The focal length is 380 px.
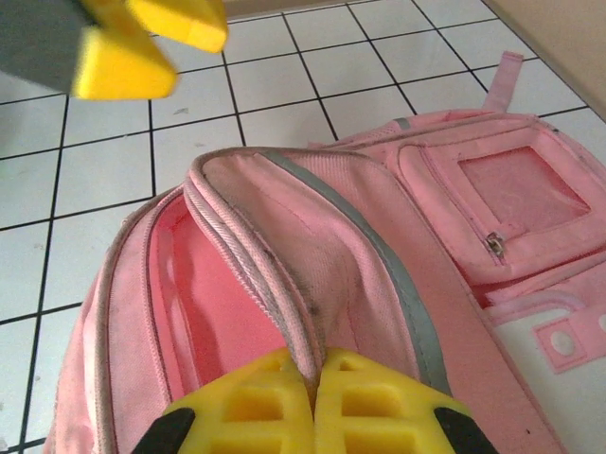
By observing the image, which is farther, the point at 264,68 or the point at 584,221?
the point at 264,68

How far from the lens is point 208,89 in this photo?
1.527 ft

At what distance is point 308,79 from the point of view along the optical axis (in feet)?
1.543

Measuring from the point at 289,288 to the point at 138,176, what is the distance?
35.5 cm

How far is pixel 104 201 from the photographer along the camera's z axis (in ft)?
1.226

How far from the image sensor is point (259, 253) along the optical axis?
0.094 meters

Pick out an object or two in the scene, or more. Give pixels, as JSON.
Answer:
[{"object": "bag", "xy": [380, 246]}]

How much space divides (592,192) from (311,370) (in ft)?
0.931

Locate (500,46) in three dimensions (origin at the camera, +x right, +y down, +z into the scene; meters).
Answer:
(0.267, -0.249, 0.500)

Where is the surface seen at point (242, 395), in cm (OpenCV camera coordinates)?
(-1.1, 3.1, 7.1)

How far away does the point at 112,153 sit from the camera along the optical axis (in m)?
0.410

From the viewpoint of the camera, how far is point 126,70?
5.88 inches

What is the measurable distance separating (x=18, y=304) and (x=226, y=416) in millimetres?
344

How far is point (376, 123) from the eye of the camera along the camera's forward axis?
425 millimetres

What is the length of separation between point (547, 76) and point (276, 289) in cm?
53.4

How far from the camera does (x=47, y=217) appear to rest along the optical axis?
365 mm
